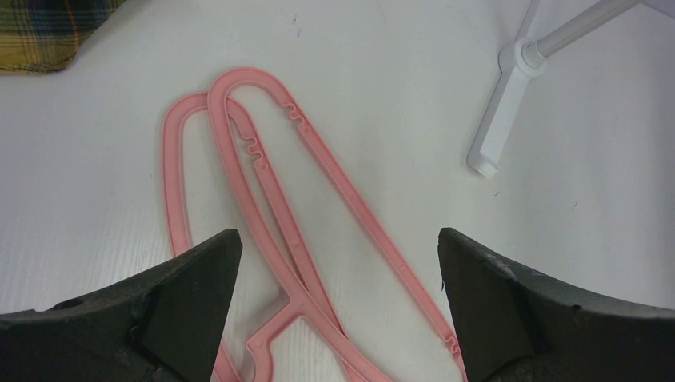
depth of point (x=575, y=149): 478 millimetres
point (x=366, y=225) distance to camera: 348 millimetres
point (x=70, y=117) distance from viewpoint: 279 millimetres
